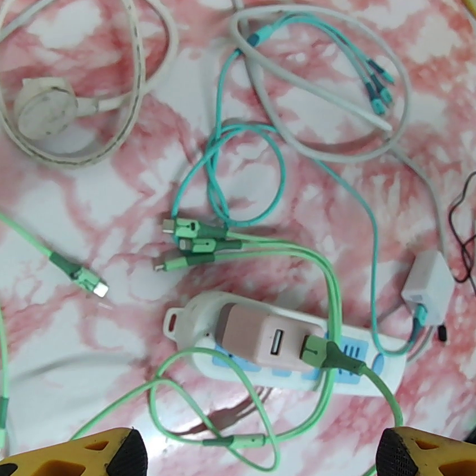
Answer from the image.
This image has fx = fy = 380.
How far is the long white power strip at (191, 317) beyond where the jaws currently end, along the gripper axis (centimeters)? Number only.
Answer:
11.5
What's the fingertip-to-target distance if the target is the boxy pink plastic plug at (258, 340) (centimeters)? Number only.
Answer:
8.5
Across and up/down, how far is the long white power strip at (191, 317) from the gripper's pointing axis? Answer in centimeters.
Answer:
2.8 left / 4.3 down
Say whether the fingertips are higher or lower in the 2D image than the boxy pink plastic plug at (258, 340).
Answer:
lower
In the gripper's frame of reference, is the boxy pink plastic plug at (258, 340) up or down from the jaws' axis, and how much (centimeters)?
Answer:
3.0 down
